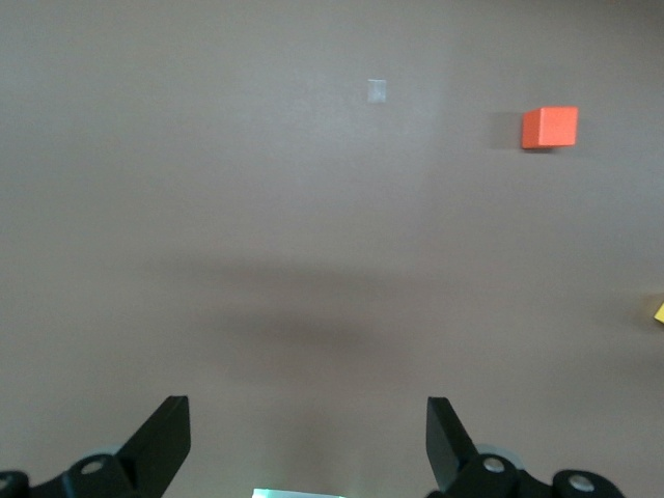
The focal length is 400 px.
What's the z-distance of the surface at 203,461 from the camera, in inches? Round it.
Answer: 26 inches
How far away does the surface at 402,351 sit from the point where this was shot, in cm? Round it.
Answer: 62 centimetres
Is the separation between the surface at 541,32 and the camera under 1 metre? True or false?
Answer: True
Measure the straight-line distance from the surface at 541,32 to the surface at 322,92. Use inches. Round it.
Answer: 12 inches
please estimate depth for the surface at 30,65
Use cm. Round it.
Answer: 52 centimetres
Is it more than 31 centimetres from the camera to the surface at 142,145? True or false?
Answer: True
